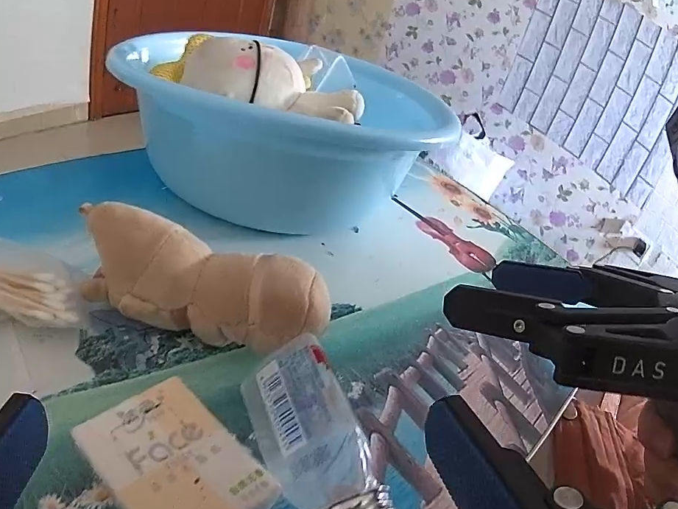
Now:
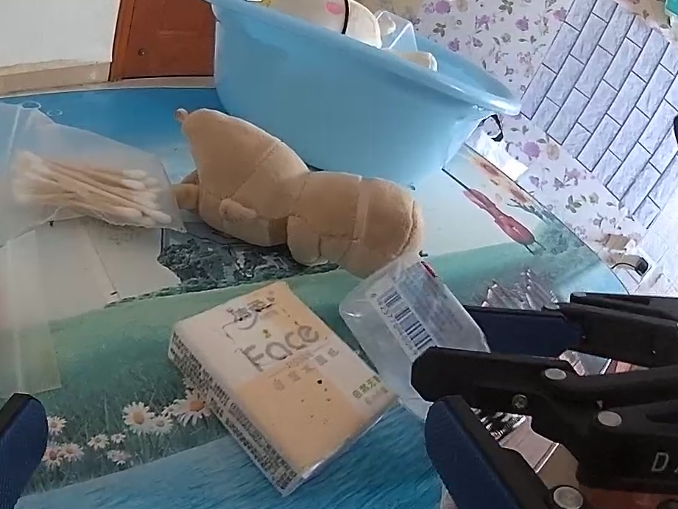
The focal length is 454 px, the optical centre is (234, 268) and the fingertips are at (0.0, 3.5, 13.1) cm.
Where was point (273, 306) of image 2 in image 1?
[161, 405]
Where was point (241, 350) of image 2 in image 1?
[126, 454]
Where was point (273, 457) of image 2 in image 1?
out of view
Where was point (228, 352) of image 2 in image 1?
[114, 456]
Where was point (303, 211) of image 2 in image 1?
[199, 301]
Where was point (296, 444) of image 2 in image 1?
out of view
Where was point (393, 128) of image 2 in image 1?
[313, 186]
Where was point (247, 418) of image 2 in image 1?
out of view
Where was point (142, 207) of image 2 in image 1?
[52, 309]
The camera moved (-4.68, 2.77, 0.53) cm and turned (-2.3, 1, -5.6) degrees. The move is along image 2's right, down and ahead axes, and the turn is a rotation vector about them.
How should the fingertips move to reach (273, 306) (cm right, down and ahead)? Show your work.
Same point in image 1: (161, 405)
Lens distortion: small
Without the rotation = (161, 405) rotated by (2.3, -1, 5.6) degrees = (142, 378)
Disparity in x = 142 - 273 = -131 px
Pixels from centre = 142 - 234 = -92 px
Depth = (focal length * move right - pixels from centre * move ahead) / disparity = (454 * (-4.68) - (-92) * 0.53) / (-131) = (-2124.72 - (-48.76)) / (-131) = -2075.96 / (-131) = 15.8 cm
Right of the camera = (x - centre x) * depth / focal length = (273 - 234) * 15.8 / 454 = 1.4 cm
Down from the camera = (y - centre y) * depth / focal length = (306 - 268) * 15.8 / 454 = 1.3 cm
Offset = (right, down, depth) - fingertips = (1.4, 1.3, 15.8) - (0.0, 3.5, 13.1) = (1.4, -2.2, 2.7) cm
Between the fingers? no
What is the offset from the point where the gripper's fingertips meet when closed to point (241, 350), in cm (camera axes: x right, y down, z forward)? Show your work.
Same point in image 1: (126, 454)
Lens distortion: too large to triangulate
Estimated depth ~ 13.7 cm
Right of the camera = (x - centre x) * depth / focal length = (241 - 234) * 13.7 / 454 = 0.2 cm
Down from the camera = (y - centre y) * depth / focal length = (350 - 268) * 13.7 / 454 = 2.5 cm
Offset = (right, down, depth) - fingertips = (0.2, 2.5, 13.7) - (0.0, 3.5, 13.1) = (0.2, -1.0, 0.6) cm
Between the fingers? maybe
